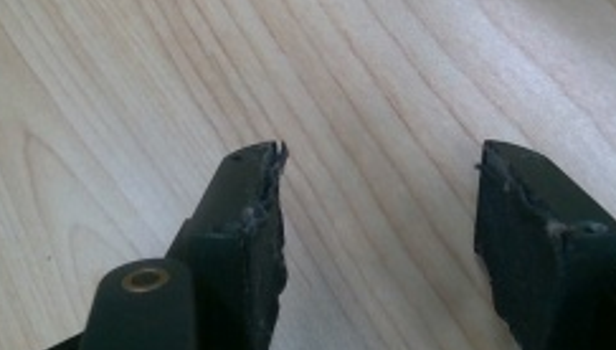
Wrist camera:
depth at pixel (259, 191): 8.4 cm
far object pixel (125, 29) vs pixel (584, 290): pixel (125, 29)
pixel (308, 343) distance from lens: 12.1 cm
sensor-to-pixel (176, 57) distance: 14.1 cm
pixel (361, 64) distance from viewpoint: 12.4 cm
camera depth of pixel (513, 1): 11.4 cm
